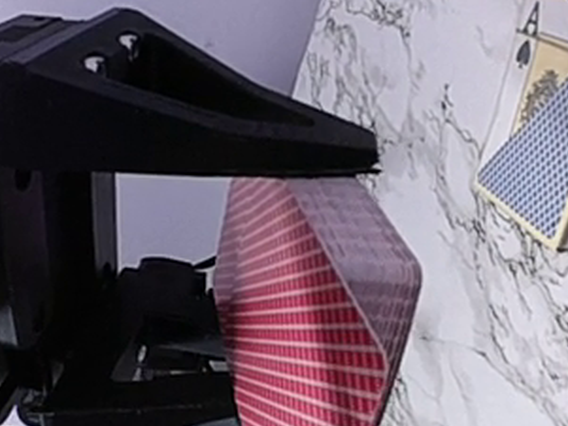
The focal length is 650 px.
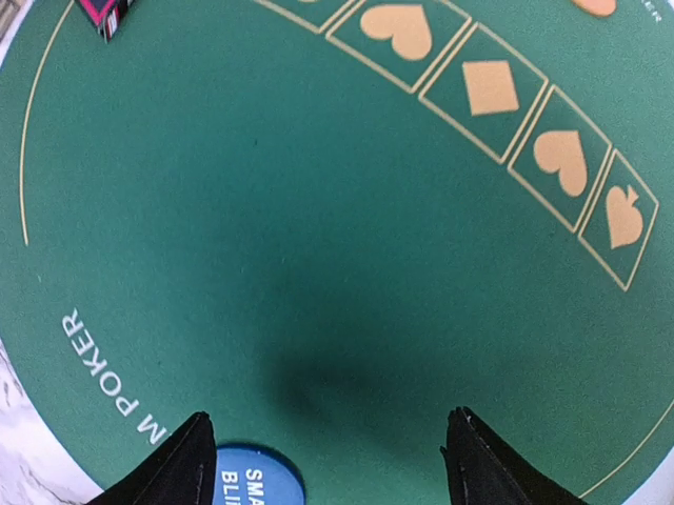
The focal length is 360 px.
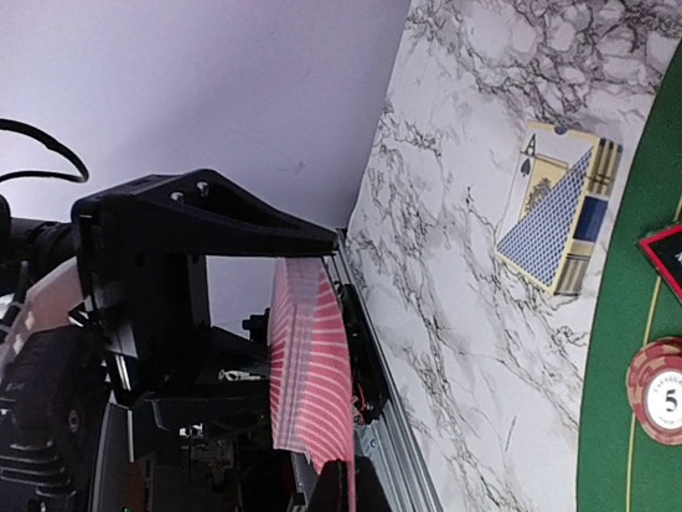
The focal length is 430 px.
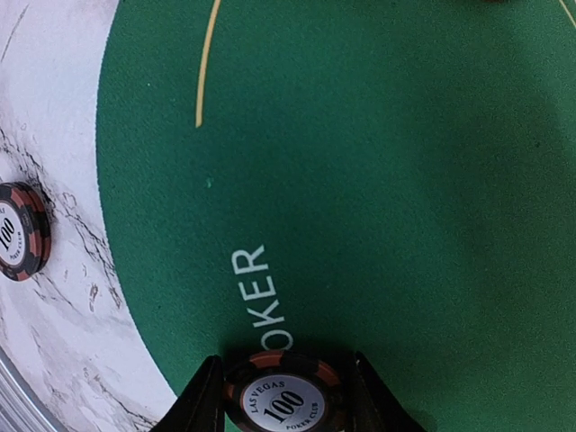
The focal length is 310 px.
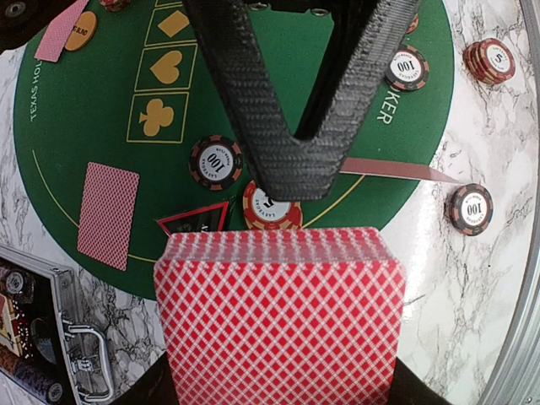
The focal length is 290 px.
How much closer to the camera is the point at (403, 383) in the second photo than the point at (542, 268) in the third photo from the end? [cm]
9.9cm

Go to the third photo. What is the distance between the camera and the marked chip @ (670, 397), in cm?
13.9cm

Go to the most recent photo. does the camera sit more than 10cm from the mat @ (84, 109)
yep

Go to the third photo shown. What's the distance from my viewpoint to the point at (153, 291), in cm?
16.8cm

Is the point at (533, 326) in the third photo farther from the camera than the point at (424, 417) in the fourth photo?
yep

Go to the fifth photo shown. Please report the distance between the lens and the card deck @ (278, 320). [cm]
6.5cm

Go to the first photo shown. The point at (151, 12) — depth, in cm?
58.0cm

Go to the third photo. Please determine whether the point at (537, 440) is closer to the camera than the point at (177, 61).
yep

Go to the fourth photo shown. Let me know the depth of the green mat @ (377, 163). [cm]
8.3cm

